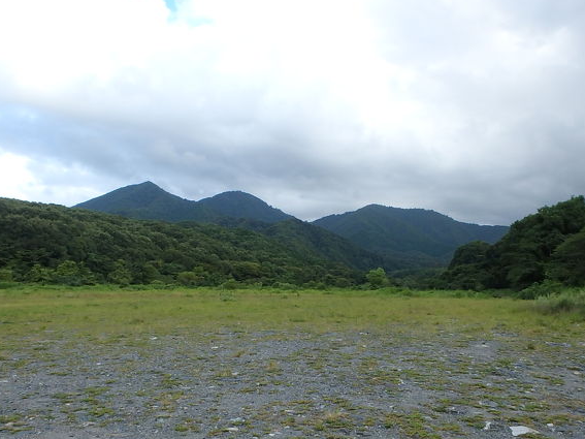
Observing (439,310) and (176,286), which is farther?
(176,286)

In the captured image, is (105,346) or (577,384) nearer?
(577,384)

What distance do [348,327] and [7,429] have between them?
14.0 meters

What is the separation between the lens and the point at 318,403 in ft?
25.5

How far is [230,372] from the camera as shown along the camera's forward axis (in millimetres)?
10267

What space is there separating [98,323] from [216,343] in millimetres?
7881

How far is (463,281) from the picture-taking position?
260 ft

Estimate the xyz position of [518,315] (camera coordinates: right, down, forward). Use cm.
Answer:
(1138, 486, 2311)

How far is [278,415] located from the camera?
7095 millimetres

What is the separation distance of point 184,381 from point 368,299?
2911 centimetres

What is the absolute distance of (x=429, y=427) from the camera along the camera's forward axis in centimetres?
657

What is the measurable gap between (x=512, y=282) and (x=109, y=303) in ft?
188

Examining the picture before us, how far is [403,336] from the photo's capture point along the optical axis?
16.4 m

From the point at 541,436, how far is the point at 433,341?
9.11m

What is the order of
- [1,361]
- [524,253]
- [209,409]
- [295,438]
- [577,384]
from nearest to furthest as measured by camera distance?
[295,438] → [209,409] → [577,384] → [1,361] → [524,253]

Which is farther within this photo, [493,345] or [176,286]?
[176,286]

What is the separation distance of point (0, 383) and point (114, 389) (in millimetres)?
2631

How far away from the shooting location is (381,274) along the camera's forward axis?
64.2 meters

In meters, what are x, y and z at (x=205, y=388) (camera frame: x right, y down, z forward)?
(-1.71, 3.34, 8.78)

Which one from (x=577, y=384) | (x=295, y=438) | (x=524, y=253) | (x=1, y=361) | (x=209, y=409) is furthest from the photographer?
(x=524, y=253)

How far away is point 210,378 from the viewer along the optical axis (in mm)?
9637

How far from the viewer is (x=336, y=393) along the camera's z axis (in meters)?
8.51

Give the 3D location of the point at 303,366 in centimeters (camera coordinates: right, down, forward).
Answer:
(27, 359, 1100)
